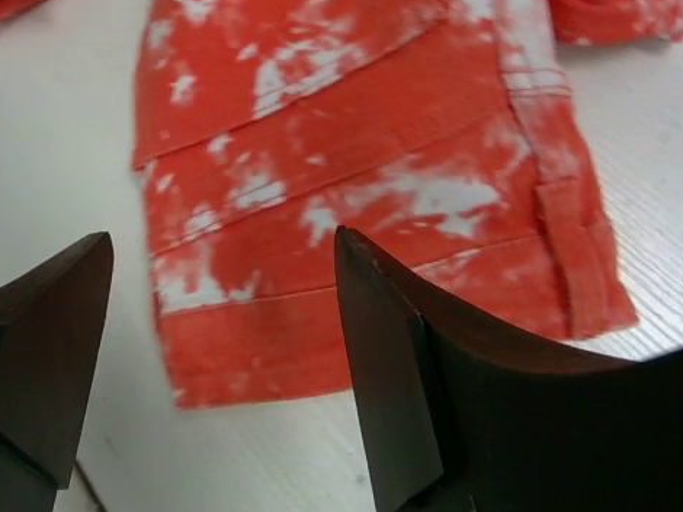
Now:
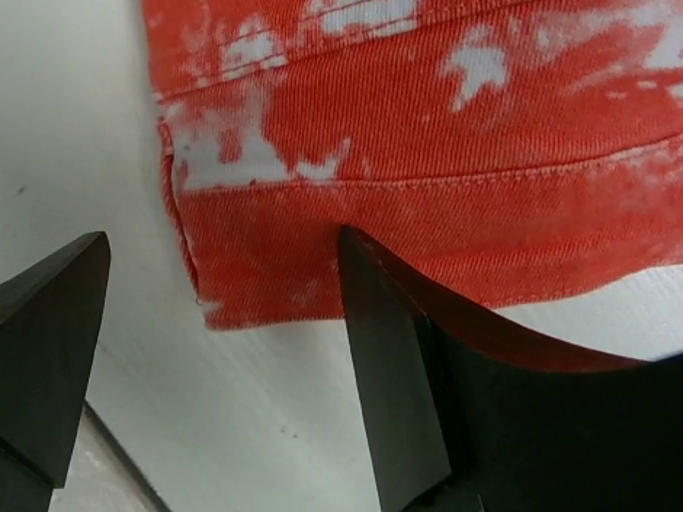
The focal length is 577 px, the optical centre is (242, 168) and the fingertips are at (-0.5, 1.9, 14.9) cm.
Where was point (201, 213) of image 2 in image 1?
[174, 328]
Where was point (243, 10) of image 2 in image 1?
[197, 200]
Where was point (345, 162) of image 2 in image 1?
[256, 286]
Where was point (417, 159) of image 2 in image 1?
[296, 279]
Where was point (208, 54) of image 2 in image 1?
[178, 226]
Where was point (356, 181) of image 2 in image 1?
[264, 298]
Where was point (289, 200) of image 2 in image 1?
[226, 315]
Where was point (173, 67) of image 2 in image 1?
[159, 236]
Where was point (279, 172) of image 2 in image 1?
[219, 297]
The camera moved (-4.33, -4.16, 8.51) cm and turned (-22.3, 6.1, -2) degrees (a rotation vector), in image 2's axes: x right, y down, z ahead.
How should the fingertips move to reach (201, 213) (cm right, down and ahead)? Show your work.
In image 1: (174, 328)
Lens distortion: small
Without the rotation = (174, 328) rotated by (22.3, -6.1, 2) degrees = (111, 96)
Disparity in y = 96 - 213 = -117 px
Pixels from centre = 96 - 168 = -72 px
Depth = (focal length * move down - pixels from centre * move ahead) / disparity = (577 * (-4.16) - (-72) * 8.51) / (-117) = (-2400.32 - (-612.72)) / (-117) = -1787.6 / (-117) = 15.3 cm
Right of the camera = (x - centre x) * depth / focal length = (201 - 242) * 15.3 / 577 = -1.1 cm
Down from the camera = (y - centre y) * depth / focal length = (213 - 168) * 15.3 / 577 = 1.2 cm
Offset = (right, down, depth) - fingertips = (-1.1, 1.2, 15.3) - (-0.5, 1.9, 14.9) = (-0.6, -0.7, 0.4) cm
Would closing now pinch that exact spot? maybe
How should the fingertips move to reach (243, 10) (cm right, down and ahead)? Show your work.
In image 1: (197, 200)
Lens distortion: small
Without the rotation = (197, 200) rotated by (22.3, -6.1, 2) degrees = (132, -36)
Disparity in x = 132 - 243 = -111 px
Pixels from centre = 132 - 242 = -110 px
Depth = (focal length * move right - pixels from centre * move ahead) / disparity = (577 * (-4.33) - (-110) * 8.51) / (-111) = (-2498.41 - (-936.1)) / (-111) = -1562.31 / (-111) = 14.1 cm
Right of the camera = (x - centre x) * depth / focal length = (243 - 242) * 14.1 / 577 = 0.0 cm
Down from the camera = (y - centre y) * depth / focal length = (10 - 168) * 14.1 / 577 = -3.9 cm
Offset = (right, down, depth) - fingertips = (0.0, -3.9, 14.1) - (-0.5, 1.9, 14.9) = (0.5, -5.8, -0.8) cm
Would closing now pinch that exact spot? no
